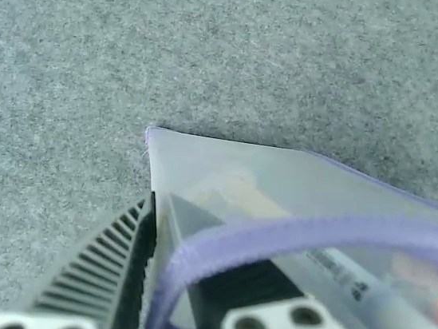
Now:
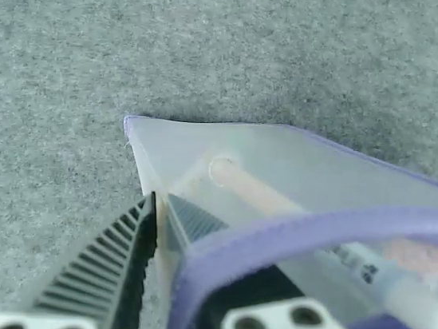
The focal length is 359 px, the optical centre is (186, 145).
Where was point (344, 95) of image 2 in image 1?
[421, 162]
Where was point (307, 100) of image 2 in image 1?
[384, 158]
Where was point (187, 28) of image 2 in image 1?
[278, 58]
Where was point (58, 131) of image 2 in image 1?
[131, 130]
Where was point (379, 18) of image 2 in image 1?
out of view
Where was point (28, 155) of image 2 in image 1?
[97, 147]
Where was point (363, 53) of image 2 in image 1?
out of view
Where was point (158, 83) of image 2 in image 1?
[238, 106]
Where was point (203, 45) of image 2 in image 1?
[290, 79]
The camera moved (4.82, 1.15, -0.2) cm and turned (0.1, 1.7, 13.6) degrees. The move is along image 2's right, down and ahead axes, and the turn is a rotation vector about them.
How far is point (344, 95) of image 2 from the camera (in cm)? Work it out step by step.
In image 1: (421, 162)
Lens distortion: small
Corrected for the turn = (421, 162) rotated by (-0.1, -1.7, -13.6) degrees = (404, 109)
Shift in x = 404 − 344 = 60 px
Pixels from centre = 404 − 186 = 218 px
Depth = (focal length × move right − pixels from centre × move ahead) / shift = (359 × 4.82 − 218 × (-0.2)) / 60 = (1730.38 − (-43.6)) / 60 = 1773.98 / 60 = 29.6 cm
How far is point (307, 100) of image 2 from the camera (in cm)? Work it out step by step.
In image 1: (384, 158)
Lens distortion: small
Corrected for the turn = (384, 158) rotated by (-0.1, -1.7, -13.6) degrees = (368, 113)
Shift in x = 368 − 307 = 61 px
Pixels from centre = 368 − 186 = 182 px
Depth = (focal length × move right − pixels from centre × move ahead) / shift = (359 × 4.82 − 182 × (-0.2)) / 61 = (1730.38 − (-36.4)) / 61 = 1766.78 / 61 = 29.0 cm
